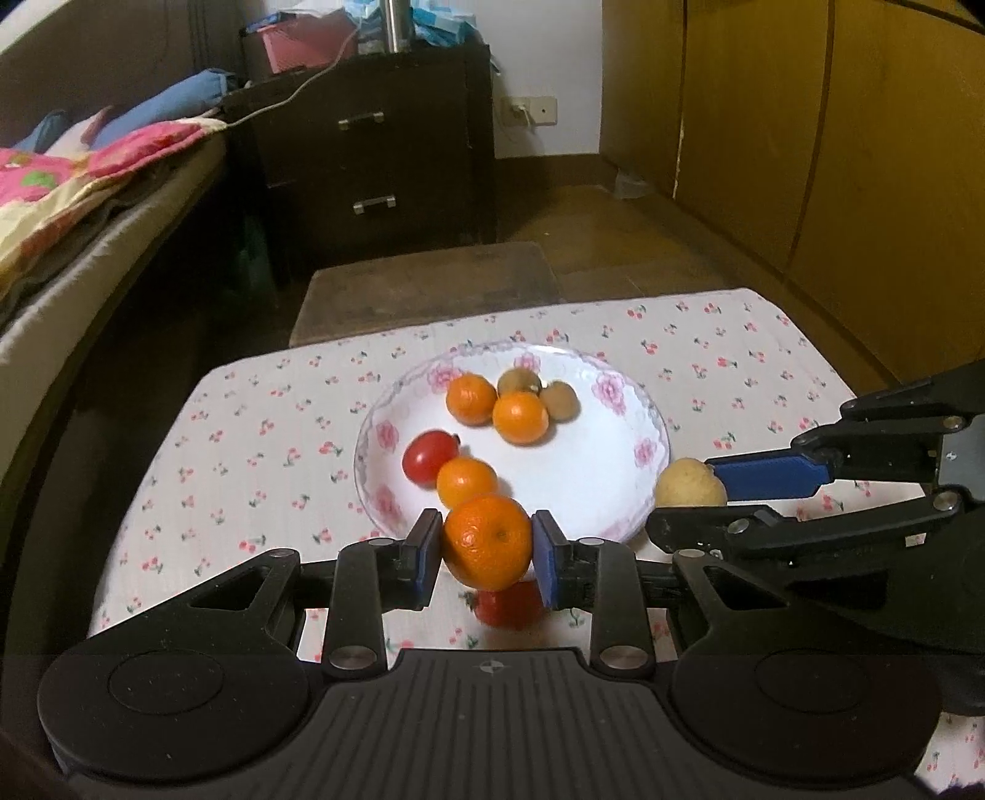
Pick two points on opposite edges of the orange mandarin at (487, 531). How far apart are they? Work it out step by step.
Physical size ≈ 3.2 cm
Endpoints: (487, 494), (487, 591)
Size in pixels = 591 − 494 = 97 px
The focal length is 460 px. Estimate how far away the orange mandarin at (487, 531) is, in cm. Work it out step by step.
Distance = focal length × physical size / size in pixels = 460 × 3.2 / 97 = 15.2 cm
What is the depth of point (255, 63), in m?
0.78
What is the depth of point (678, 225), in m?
1.05
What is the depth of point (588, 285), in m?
0.94
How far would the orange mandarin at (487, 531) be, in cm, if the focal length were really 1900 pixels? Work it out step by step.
Distance = focal length × physical size / size in pixels = 1900 × 3.2 / 97 = 62.7 cm
